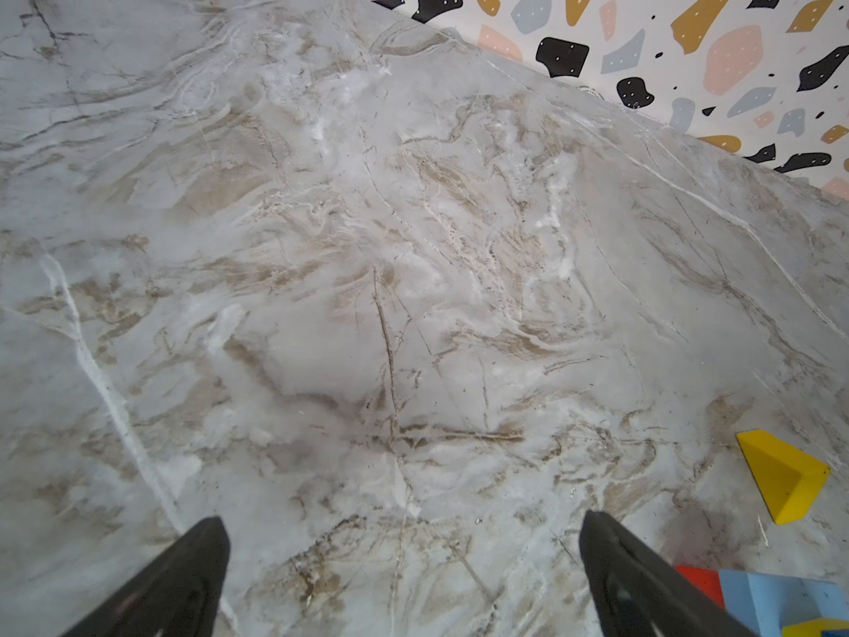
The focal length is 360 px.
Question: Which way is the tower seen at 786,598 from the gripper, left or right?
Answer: right

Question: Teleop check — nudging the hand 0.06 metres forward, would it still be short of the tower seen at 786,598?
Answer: no

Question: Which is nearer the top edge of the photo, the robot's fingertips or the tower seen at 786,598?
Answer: the robot's fingertips

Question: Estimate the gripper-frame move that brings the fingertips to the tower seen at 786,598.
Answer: right 0.189 metres, down 0.101 metres and forward 0.040 metres

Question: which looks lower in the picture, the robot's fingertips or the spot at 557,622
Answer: the spot at 557,622

